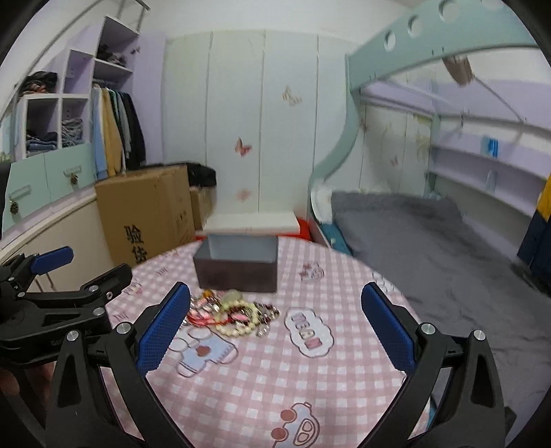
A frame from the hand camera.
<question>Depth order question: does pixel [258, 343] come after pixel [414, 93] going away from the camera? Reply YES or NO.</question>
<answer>NO</answer>
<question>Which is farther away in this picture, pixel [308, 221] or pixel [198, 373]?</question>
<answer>pixel [308, 221]</answer>
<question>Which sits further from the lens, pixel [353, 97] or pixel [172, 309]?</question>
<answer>pixel [353, 97]</answer>
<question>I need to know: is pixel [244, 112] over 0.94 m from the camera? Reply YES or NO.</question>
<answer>YES</answer>
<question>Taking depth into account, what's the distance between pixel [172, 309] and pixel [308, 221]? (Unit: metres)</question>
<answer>1.55</answer>
